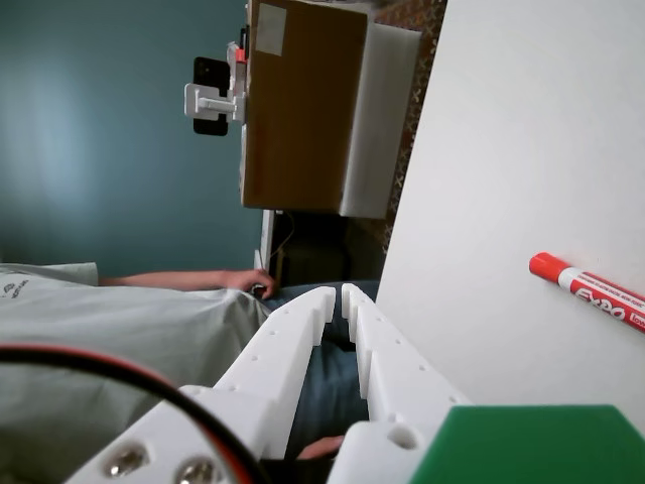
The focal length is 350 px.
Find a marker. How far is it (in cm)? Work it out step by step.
Location: (595, 294)
Endpoints: (585, 300), (597, 275)
Size in the image = sqrt((597 - 585)**2 + (300 - 275)**2) = 28 px
Actual size ~ 1.7 cm
Depth = focal length * actual size / size in the image = 350 * 1.7 / 28 = 21.2 cm
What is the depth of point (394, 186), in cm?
92.4
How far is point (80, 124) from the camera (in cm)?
307.3
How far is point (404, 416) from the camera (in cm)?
7.5
